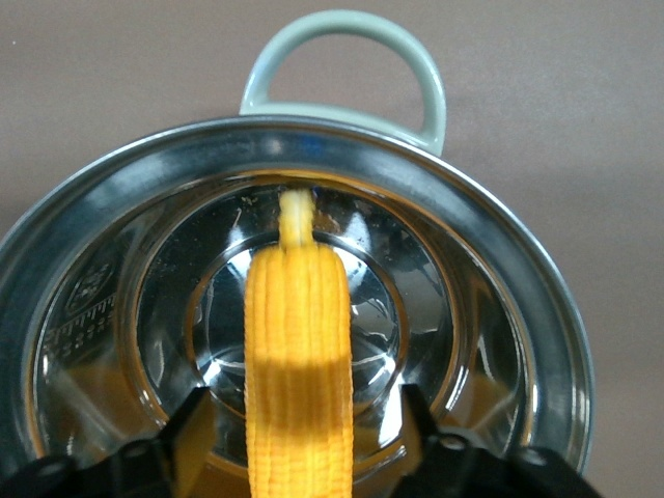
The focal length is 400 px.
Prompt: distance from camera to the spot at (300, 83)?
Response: Approximately 24.7cm.

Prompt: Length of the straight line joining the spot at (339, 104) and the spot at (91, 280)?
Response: Approximately 17.0cm.

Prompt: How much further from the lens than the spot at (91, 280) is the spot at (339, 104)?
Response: Approximately 8.9cm.

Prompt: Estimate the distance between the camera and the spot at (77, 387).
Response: Approximately 17.3cm.

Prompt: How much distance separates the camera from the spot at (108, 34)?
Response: Approximately 23.9cm.

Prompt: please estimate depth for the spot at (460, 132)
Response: Approximately 25.5cm.

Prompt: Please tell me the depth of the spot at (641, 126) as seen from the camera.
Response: Approximately 25.6cm.

